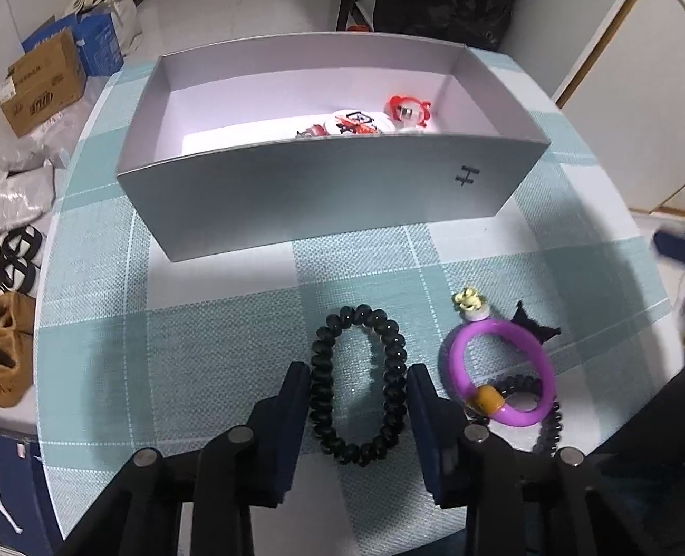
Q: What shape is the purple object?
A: A round ring
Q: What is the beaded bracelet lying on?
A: A checked tablecloth
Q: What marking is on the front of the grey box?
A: It has a small dark mark resembling a letter H turned on its side.
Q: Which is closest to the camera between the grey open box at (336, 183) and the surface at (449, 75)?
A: The grey open box at (336, 183).
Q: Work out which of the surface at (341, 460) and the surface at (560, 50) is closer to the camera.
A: The surface at (341, 460).
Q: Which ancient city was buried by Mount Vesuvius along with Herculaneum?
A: Pompeii was buried by the eruption in AD 79.
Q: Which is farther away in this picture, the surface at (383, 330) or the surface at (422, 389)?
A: The surface at (383, 330).
